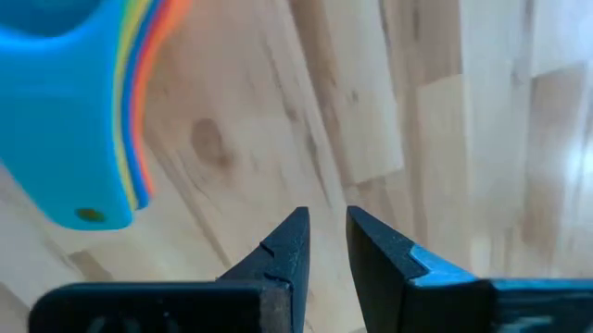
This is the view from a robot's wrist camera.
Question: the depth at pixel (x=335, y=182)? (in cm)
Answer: Roughly 19.4 centimetres from the viewpoint.

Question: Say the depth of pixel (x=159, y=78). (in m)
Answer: 0.151 metres from the camera.

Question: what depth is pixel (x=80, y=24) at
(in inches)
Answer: Looks like 3.2 inches.

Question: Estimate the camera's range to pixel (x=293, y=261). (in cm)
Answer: Estimated at 6.6 centimetres.

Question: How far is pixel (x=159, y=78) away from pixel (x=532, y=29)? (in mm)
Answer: Roughly 209 millimetres.

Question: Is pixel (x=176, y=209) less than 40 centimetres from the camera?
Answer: yes

